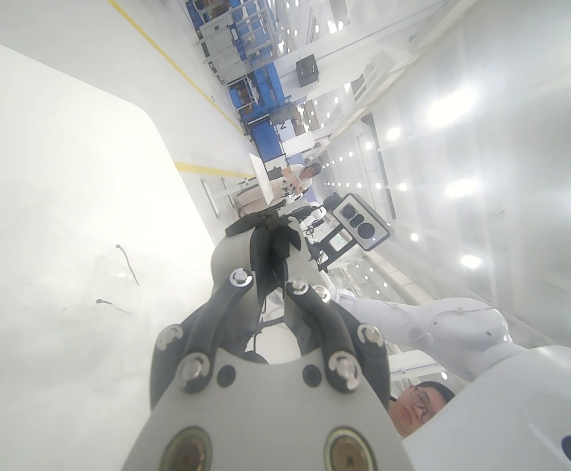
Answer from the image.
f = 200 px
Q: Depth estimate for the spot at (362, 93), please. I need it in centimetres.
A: ~568.7 cm
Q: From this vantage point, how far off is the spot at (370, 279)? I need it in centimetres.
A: ~606.7 cm
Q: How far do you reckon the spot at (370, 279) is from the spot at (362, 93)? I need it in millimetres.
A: ~5444 mm
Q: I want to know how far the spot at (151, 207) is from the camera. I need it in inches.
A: ~18.6 in
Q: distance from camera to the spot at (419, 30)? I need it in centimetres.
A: ~421.6 cm
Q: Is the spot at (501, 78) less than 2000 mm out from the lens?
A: nope
